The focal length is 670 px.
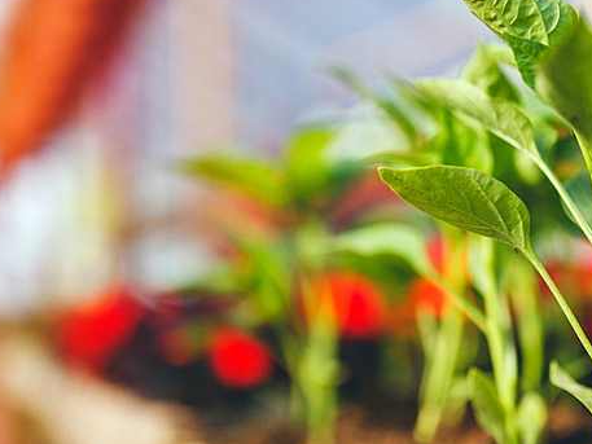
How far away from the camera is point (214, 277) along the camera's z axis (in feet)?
2.68

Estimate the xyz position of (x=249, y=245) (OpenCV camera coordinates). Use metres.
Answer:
(-0.05, 0.03, 0.72)

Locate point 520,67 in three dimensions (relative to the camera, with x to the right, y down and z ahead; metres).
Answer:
(0.10, -0.07, 0.30)

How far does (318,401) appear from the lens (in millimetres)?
692

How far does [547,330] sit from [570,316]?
434mm

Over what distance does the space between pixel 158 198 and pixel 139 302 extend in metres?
3.31

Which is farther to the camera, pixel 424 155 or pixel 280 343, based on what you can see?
pixel 280 343

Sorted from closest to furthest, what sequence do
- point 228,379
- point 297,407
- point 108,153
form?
point 297,407 → point 228,379 → point 108,153

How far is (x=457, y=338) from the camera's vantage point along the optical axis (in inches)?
22.7

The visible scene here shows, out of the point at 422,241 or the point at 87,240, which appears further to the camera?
the point at 87,240

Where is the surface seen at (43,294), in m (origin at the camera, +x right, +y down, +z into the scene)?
(-1.08, 0.32, 3.05)

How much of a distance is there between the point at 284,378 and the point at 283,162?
50cm

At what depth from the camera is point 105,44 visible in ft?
3.71

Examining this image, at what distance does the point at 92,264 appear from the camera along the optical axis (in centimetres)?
307

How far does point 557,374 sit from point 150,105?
5061 millimetres

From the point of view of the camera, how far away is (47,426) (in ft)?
6.63

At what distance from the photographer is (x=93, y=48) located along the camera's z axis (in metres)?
1.14

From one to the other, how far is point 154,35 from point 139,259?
46.5 inches

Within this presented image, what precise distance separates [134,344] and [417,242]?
0.96 m

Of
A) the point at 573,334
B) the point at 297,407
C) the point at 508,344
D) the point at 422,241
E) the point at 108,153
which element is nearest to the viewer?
the point at 508,344

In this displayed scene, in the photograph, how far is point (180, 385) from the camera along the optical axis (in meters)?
1.15

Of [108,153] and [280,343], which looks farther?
[108,153]

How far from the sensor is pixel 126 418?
101cm
